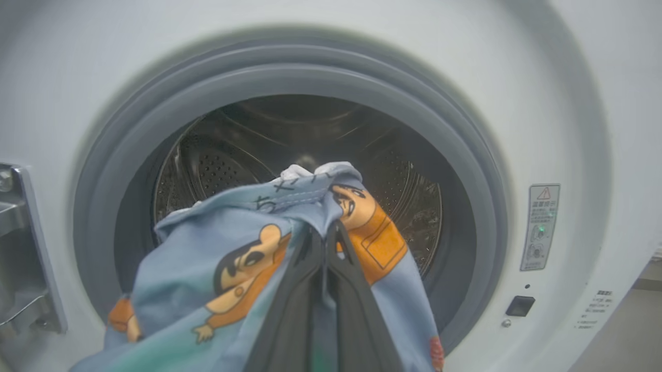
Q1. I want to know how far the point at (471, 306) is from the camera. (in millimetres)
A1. The camera is 224 millimetres from the point at (471, 306).

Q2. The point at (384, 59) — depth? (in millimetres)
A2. 147 millimetres or so.

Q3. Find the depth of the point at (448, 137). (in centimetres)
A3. I'd estimate 16.3 centimetres.

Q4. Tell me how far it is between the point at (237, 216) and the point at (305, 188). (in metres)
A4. Looks like 0.029 metres.

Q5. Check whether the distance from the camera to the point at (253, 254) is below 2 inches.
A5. No.

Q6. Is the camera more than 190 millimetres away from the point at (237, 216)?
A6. No.

